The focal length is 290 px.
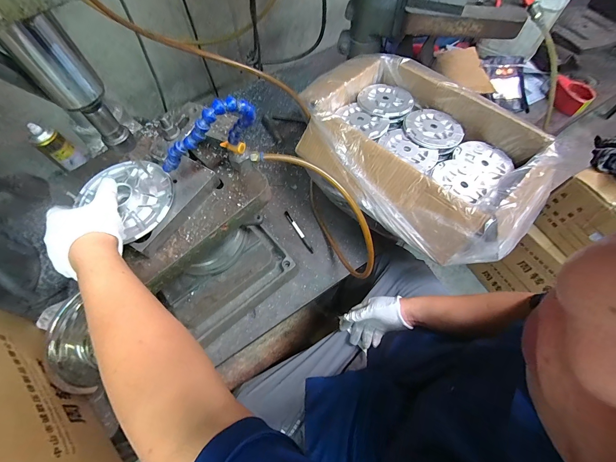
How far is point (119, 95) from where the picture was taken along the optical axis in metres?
1.037

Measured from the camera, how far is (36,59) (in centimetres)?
25.0

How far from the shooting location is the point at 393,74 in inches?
28.85

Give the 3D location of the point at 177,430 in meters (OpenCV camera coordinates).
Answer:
(-0.101, 0.155, 0.221)

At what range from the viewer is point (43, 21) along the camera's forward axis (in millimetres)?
240

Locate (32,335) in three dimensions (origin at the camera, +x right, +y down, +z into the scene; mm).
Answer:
(-603, 228, 623)

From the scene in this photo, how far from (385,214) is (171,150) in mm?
414

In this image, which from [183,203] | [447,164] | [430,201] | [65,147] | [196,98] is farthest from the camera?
[196,98]

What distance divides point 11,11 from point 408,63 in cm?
72.8

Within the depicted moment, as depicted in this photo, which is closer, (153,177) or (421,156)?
(153,177)

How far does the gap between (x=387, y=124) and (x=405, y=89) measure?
0.131 metres

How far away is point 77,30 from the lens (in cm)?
85.4

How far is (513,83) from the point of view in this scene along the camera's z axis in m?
0.889

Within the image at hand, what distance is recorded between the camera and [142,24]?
905 millimetres

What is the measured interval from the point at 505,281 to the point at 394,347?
91.9 cm

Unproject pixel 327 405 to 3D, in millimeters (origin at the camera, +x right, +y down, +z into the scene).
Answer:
(34, 312, 511)

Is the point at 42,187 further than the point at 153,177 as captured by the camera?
Yes

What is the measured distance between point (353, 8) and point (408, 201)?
578 mm

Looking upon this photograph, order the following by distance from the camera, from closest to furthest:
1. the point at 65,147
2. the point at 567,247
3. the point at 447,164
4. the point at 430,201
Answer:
the point at 430,201, the point at 447,164, the point at 65,147, the point at 567,247

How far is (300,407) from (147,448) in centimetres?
37.4

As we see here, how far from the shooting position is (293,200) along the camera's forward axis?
79.5 cm

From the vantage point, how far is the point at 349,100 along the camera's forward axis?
0.727 m

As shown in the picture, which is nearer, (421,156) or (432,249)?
(432,249)
